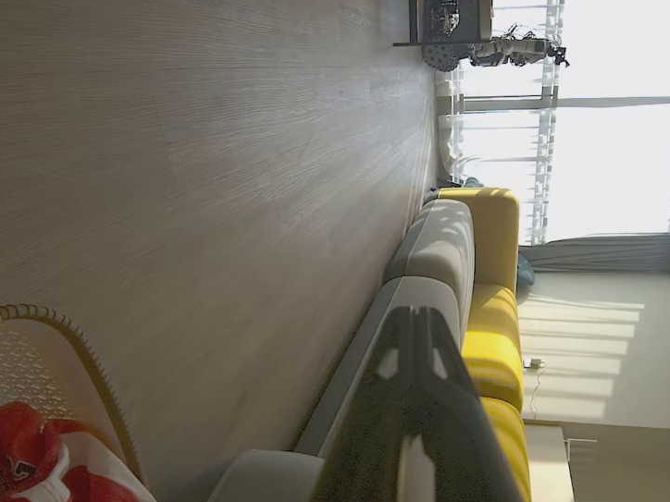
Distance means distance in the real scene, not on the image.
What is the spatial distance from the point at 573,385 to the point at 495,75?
8.370 ft

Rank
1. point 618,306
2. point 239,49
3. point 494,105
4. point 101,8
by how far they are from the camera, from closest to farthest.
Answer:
point 101,8 → point 239,49 → point 618,306 → point 494,105

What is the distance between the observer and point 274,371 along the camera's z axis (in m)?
1.095

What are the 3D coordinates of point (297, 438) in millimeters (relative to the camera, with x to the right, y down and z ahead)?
(-98, 495, 1212)

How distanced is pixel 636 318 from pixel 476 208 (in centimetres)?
155.6

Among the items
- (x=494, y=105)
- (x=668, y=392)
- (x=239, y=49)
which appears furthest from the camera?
(x=494, y=105)

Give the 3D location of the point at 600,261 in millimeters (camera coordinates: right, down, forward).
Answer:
(2428, 87, 3788)

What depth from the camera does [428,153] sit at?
3279 millimetres

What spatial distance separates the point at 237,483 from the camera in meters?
0.677

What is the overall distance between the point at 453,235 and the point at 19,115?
6.585ft

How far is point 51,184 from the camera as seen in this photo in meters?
0.581

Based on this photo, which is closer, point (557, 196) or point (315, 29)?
point (315, 29)

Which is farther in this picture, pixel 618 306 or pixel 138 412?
pixel 618 306

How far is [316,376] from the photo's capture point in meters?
1.332

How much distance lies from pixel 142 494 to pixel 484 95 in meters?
3.846

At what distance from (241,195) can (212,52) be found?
0.264 meters

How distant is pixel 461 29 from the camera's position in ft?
10.127

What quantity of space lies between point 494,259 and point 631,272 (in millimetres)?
1802

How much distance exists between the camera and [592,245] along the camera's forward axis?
376.1 centimetres

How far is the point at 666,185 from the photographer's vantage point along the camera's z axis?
350.4 centimetres

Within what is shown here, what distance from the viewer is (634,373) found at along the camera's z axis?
8.245ft

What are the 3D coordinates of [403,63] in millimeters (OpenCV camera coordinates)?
(374, -1031, 2467)

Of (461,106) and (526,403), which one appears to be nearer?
(526,403)
